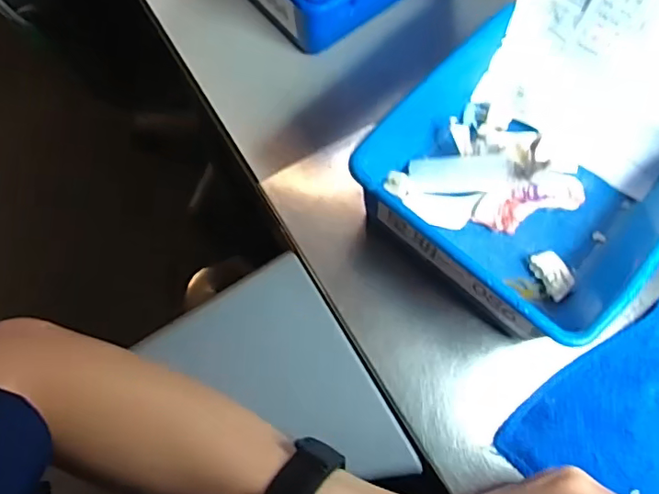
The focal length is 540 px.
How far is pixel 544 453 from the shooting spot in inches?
12.27

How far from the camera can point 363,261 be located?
352 mm

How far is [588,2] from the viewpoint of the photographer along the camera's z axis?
0.328 meters

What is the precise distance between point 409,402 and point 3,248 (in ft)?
4.033

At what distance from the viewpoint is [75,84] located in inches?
49.68

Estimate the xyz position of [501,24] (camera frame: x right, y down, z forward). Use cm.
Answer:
(11.5, -14.9, 35.1)

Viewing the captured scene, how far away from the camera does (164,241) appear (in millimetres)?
1378

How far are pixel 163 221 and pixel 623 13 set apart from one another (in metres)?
1.213

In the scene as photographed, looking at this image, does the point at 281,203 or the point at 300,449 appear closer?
the point at 300,449

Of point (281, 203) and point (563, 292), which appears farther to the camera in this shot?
point (281, 203)

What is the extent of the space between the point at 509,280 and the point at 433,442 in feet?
0.358

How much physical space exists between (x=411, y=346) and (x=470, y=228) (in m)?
0.087

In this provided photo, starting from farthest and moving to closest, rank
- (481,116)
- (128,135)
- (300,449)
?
1. (128,135)
2. (481,116)
3. (300,449)

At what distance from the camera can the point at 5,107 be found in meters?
1.213

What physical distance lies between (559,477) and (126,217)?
127.5cm

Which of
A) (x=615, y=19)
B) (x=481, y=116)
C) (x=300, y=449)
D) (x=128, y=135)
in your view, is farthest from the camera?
(x=128, y=135)

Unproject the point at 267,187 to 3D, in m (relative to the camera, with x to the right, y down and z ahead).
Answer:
(-0.042, -0.041, 0.368)

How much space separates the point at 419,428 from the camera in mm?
322

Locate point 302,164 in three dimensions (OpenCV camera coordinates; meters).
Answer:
(-0.018, -0.058, 0.376)

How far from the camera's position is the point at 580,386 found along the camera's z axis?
1.067 ft

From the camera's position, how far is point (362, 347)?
0.338 m

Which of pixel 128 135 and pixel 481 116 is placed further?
pixel 128 135

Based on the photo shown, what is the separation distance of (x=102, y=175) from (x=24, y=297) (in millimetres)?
334
